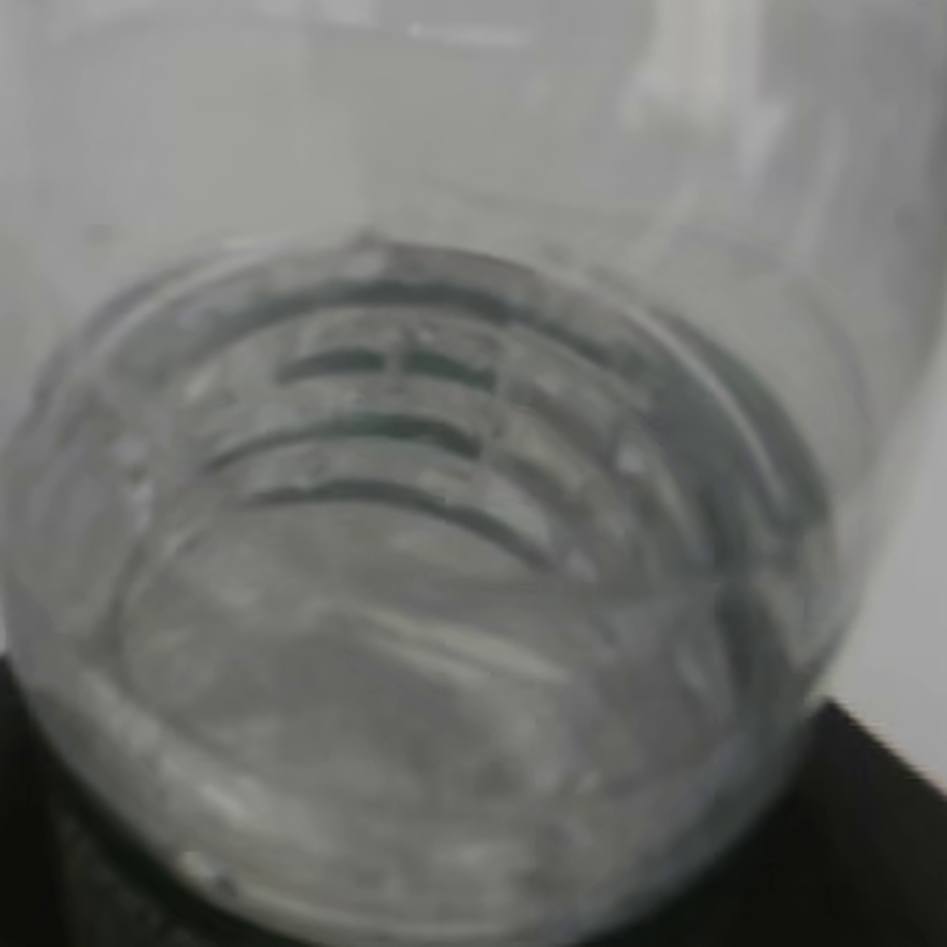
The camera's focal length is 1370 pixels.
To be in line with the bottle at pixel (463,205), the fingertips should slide 1.9 cm to the right.
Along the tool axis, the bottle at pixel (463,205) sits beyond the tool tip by 18.6 cm.
